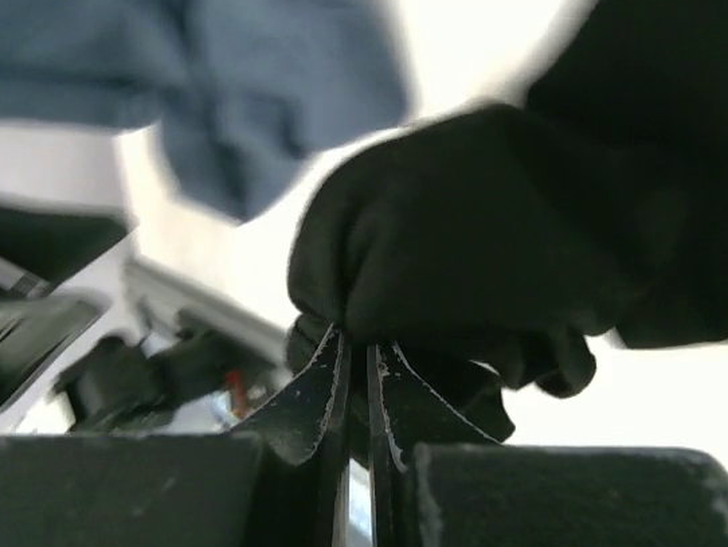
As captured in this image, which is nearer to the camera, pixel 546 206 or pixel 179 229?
pixel 546 206

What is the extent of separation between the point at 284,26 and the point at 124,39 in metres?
0.17

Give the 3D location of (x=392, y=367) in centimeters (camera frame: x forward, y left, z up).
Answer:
(10.6, -0.6, -1.9)

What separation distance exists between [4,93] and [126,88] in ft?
0.27

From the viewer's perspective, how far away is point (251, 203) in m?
0.43

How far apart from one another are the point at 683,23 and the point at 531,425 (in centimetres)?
20.4

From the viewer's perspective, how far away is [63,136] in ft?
2.32

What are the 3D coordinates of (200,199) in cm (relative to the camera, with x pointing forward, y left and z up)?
(42.6, 13.2, 6.0)

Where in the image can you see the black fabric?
(484,227)

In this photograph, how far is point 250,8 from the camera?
0.30 meters

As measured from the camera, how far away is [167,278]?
644mm

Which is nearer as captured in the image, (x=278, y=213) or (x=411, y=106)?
(x=411, y=106)

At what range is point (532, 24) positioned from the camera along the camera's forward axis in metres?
0.23

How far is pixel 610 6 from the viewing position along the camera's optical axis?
0.652ft

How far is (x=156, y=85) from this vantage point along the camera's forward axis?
15.37 inches

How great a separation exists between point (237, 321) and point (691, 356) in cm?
39.8

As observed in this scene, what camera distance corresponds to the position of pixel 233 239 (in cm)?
49.2

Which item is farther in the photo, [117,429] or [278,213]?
[117,429]
